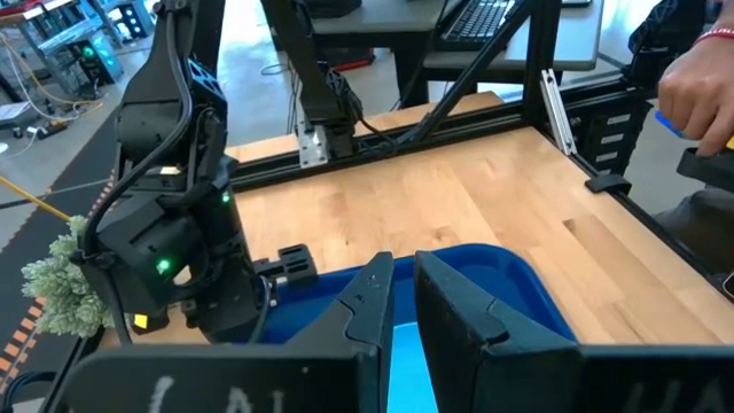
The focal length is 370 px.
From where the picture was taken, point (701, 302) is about 0.392 m away.
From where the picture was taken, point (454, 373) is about 0.070 m away.
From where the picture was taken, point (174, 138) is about 0.267 m away.
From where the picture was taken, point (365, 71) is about 3.201 m away.
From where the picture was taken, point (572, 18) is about 0.877 m away.
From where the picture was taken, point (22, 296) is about 1.709 m away.
